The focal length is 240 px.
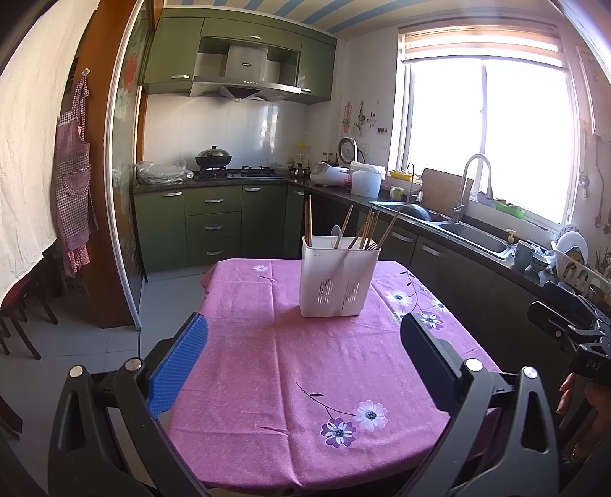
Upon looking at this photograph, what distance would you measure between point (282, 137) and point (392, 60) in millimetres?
1395

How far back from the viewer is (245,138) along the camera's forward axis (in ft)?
6.943

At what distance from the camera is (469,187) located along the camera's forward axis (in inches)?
43.90

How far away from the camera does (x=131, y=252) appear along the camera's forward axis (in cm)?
128.9

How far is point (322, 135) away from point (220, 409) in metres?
2.401

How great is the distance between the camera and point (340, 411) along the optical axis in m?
0.271

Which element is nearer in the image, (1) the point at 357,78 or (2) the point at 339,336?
(2) the point at 339,336

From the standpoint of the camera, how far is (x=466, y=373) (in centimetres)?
6.0

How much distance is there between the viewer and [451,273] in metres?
0.812

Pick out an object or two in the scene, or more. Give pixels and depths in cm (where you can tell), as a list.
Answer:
- pink floral cloth (305,367): 34.8 cm
- white slotted holder (338,278): 43.1 cm
- pale spoon (336,234)

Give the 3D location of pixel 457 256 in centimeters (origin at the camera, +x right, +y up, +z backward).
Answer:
(60.6, -2.4, -78.3)

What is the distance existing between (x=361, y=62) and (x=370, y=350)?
7.613 feet

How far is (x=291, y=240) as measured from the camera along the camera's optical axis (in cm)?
203.6

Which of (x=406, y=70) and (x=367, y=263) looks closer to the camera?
(x=367, y=263)

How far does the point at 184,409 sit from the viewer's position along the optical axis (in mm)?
238

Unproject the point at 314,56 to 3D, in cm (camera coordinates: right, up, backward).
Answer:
(10.9, 186.2, -169.4)

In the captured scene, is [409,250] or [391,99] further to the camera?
[391,99]

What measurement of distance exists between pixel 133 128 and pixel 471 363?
2058 millimetres
